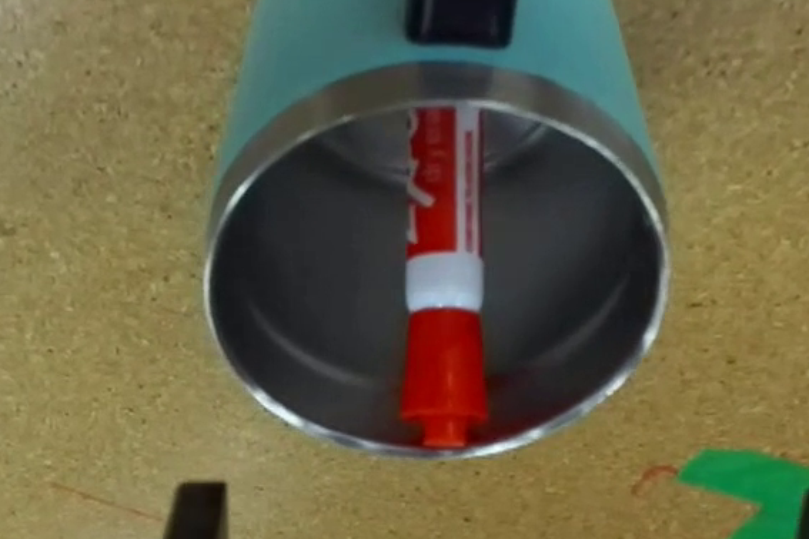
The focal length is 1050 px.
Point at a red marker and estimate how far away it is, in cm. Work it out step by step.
Pixel: (445, 375)
Opposite edges: (405, 277), (482, 277)
Apparent size = 482 - 405 = 77 px
Physical size ≈ 1.6 cm
Distance = focal length × physical size / apparent size = 1050 × 1.6 / 77 = 21.8 cm
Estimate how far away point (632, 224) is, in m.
0.198
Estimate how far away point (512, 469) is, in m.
0.397
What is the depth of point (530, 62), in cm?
17.4
